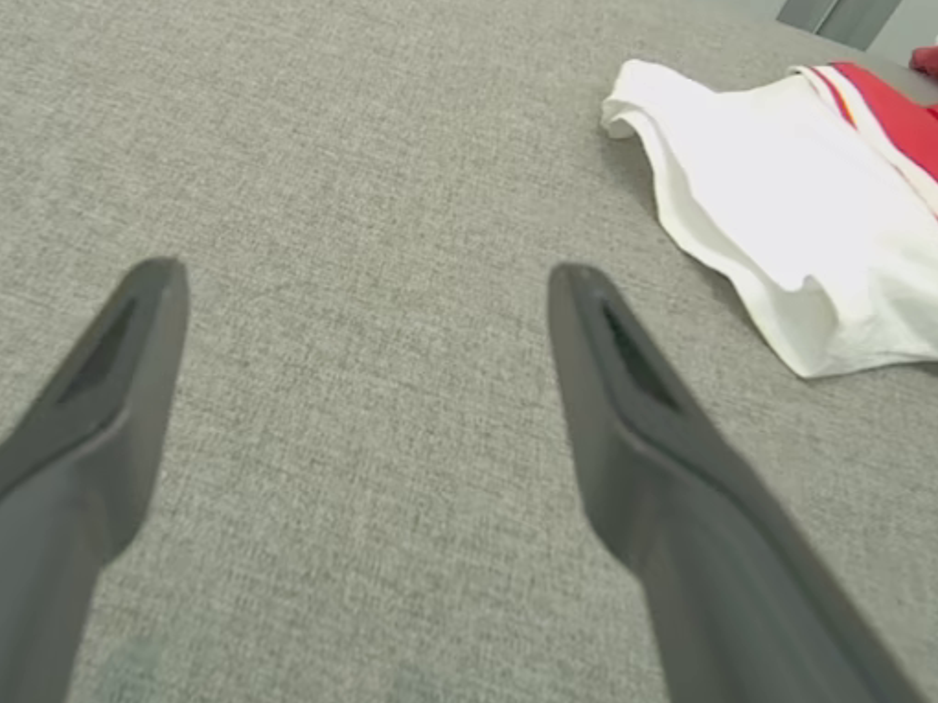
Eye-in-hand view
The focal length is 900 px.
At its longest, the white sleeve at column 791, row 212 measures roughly 11.1cm.
